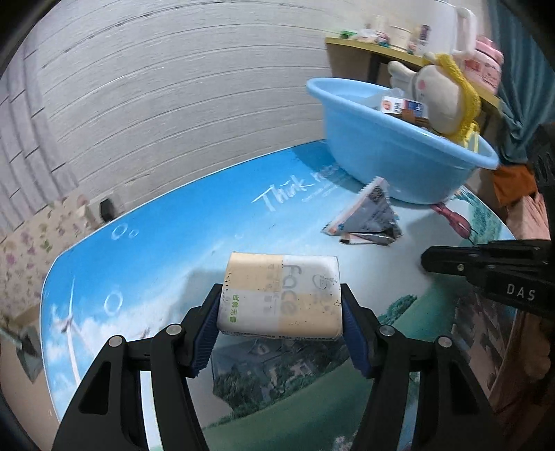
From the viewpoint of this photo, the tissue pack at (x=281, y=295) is 10.6 cm away.
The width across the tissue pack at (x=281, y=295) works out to 6.2 cm.
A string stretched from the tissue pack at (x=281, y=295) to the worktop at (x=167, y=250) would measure 11.6 cm.
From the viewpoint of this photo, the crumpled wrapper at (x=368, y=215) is 16.3 cm away.
